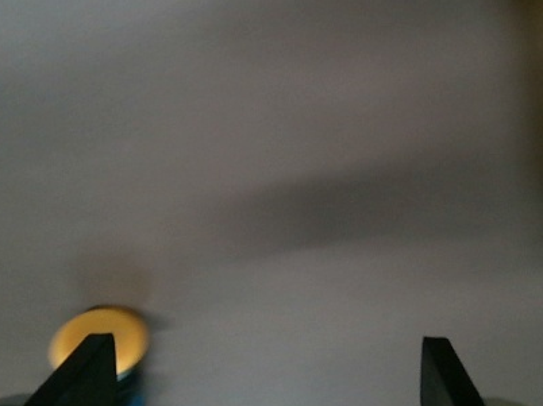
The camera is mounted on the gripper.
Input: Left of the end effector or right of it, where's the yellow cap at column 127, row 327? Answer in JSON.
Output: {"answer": "left"}
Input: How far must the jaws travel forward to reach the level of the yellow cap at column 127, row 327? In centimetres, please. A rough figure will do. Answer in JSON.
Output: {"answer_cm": 8}
